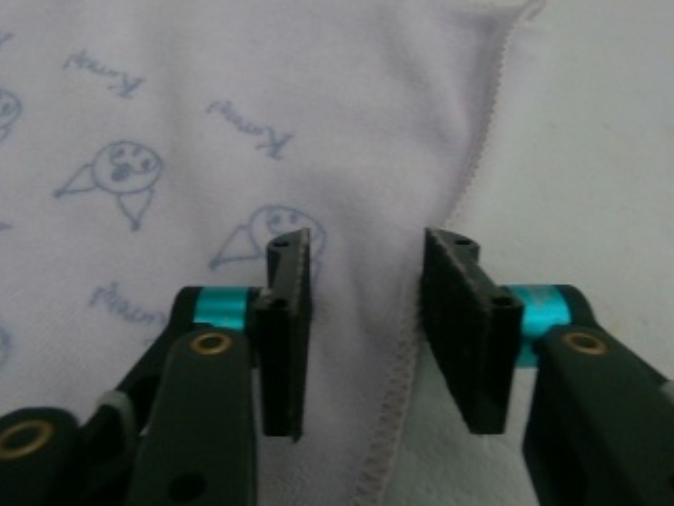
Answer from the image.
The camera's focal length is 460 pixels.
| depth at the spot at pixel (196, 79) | 5.6 inches |
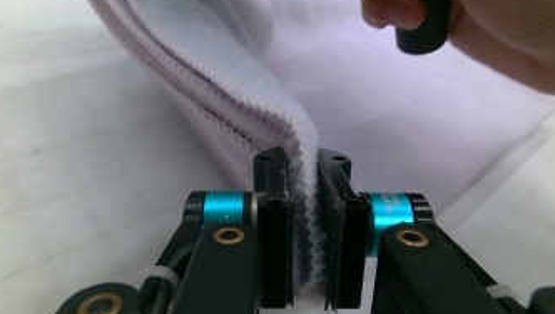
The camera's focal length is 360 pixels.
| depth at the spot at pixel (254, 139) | 4.6 inches |
